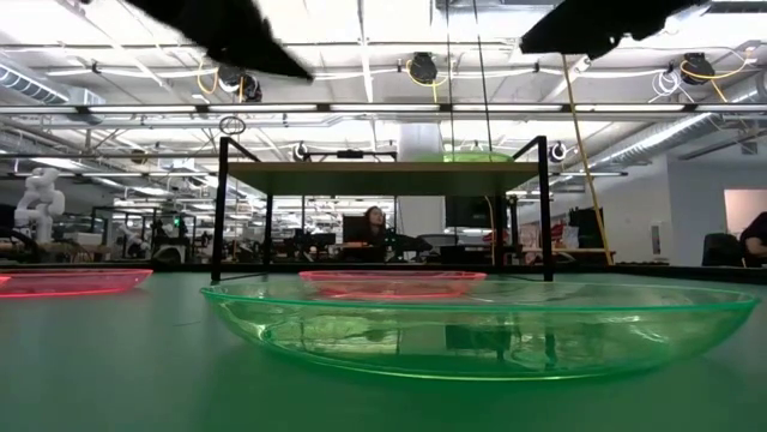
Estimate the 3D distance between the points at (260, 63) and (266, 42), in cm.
1.8
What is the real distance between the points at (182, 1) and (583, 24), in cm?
28.4
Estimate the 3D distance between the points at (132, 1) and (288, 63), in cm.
14.1
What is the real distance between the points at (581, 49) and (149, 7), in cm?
36.7
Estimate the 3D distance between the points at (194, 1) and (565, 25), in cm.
26.6
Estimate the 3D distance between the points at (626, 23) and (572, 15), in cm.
3.6
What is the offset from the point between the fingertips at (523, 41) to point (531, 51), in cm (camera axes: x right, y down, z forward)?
1.0, 0.4, 1.0
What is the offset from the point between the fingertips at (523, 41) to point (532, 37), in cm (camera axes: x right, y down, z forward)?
0.2, 0.4, -1.5
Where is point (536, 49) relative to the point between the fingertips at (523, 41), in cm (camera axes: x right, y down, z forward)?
1.4, 0.3, 0.9
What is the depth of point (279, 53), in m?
0.351
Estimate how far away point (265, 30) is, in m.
0.339
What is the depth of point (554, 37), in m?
0.290
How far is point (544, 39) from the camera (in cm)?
29.3
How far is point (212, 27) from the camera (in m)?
0.328
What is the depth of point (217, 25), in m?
0.317
